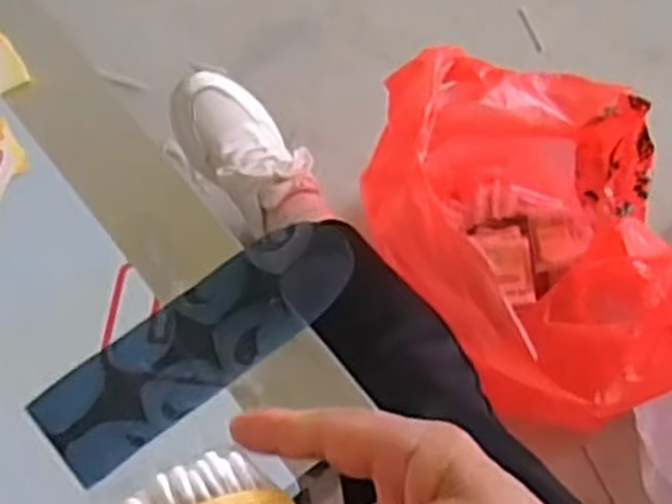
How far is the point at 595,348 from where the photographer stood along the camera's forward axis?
0.78 meters

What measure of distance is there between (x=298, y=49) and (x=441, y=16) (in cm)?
19.6

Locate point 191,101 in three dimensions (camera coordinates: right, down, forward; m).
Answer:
(-0.147, -0.154, 0.925)

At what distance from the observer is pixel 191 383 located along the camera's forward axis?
0.50m

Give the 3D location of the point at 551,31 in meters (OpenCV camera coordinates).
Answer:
(0.280, -0.287, 1.143)

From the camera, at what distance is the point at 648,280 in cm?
77.4

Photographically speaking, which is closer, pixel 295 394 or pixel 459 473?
pixel 459 473

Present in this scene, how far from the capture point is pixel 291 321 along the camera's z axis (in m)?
0.51

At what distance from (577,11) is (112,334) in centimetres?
86.3

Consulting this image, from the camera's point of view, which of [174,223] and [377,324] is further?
[377,324]

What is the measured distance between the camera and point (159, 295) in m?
0.52

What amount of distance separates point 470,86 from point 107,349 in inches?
19.02

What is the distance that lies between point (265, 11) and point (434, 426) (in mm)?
980

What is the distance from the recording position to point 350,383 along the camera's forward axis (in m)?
0.49

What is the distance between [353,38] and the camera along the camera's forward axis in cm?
120.1

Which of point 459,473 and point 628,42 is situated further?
point 628,42

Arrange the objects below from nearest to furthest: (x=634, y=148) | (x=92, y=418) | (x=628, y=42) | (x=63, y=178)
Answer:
(x=92, y=418) → (x=63, y=178) → (x=634, y=148) → (x=628, y=42)

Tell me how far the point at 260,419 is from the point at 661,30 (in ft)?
3.22

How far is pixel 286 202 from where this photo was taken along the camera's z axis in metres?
0.89

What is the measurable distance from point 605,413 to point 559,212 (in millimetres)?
323

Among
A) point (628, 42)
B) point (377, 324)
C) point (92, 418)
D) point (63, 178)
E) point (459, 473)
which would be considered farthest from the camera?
point (628, 42)

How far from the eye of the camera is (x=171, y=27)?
1131 millimetres

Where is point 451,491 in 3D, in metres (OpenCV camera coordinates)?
(0.036, 0.074, 0.273)
